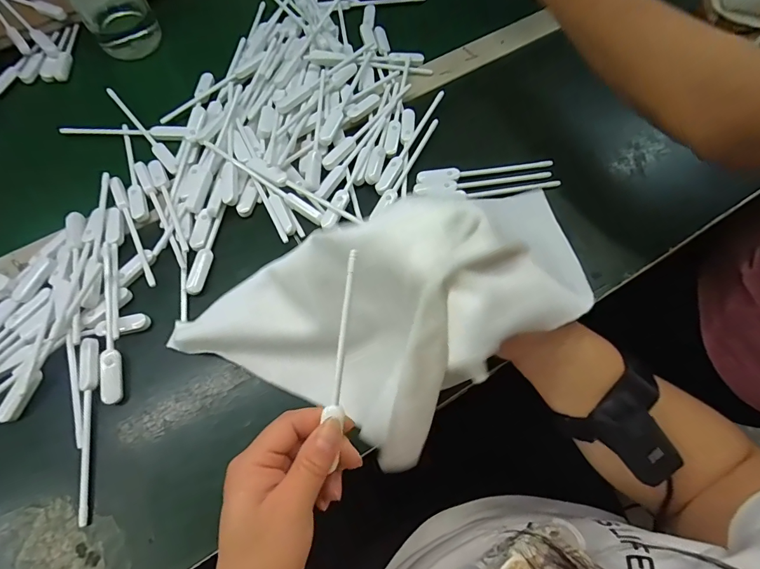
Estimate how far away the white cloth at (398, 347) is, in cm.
30.0
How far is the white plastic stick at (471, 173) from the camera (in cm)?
40.9
